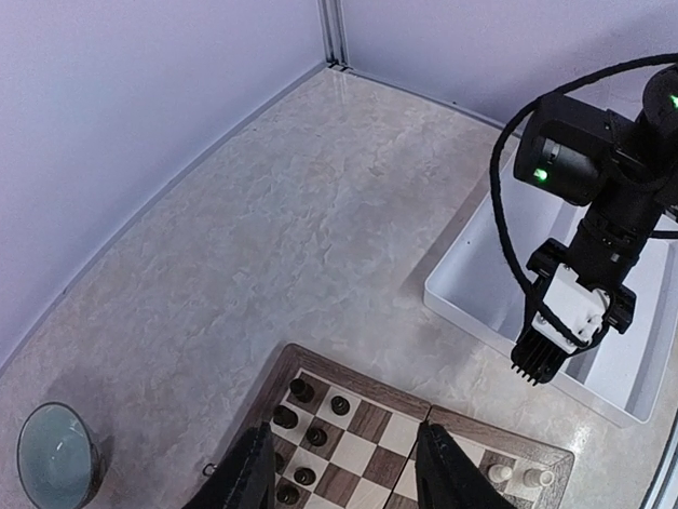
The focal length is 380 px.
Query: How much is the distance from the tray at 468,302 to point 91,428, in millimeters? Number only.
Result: 441
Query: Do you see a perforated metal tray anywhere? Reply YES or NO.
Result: NO.
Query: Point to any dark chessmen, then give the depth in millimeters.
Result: 316,434, 290 millimetres
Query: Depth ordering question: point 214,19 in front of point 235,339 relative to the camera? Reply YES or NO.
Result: NO.
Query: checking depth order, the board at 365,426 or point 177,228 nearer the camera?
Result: board at 365,426
